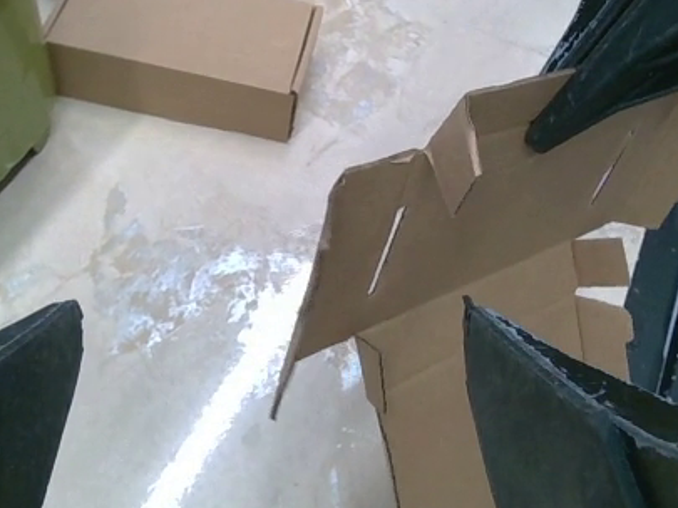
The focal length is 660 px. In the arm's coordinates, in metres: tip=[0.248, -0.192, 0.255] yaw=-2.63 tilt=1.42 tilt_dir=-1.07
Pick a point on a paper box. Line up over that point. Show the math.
Paper box: at (479, 217)
Where the gripper would land: (253, 503)
Error right in the image ≈ 0.072 m
Error up in the image ≈ 0.061 m
Image right, in the arm's axes = (cos(yaw), sin(yaw)) = (cos(-2.63), sin(-2.63)) = (-0.872, -0.490)
Image up, in the arm's axes = (-sin(yaw), cos(yaw)) = (0.490, -0.872)
Move = error right × image right + error up × image up = 0.072 × (-0.872, -0.490) + 0.061 × (0.490, -0.872) = (-0.033, -0.088) m
New position = tip + move = (0.248, -0.192) + (-0.033, -0.088) = (0.215, -0.280) m
Length of the move = √((-0.033)² + (-0.088)²) = 0.094 m
Already lined up (within 0.02 m)? 0.094 ≥ 0.02, so no
